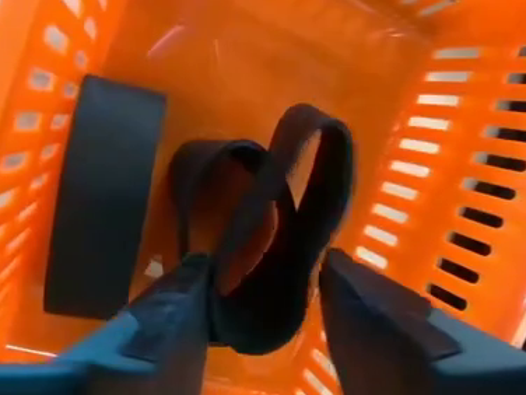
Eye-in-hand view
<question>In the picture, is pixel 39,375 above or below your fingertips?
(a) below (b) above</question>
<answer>a</answer>
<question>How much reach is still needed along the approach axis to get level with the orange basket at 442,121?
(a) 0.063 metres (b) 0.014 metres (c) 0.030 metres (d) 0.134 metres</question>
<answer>c</answer>
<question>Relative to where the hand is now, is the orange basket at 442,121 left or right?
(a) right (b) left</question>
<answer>a</answer>
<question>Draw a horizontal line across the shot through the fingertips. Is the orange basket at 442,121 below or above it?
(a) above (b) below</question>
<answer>a</answer>
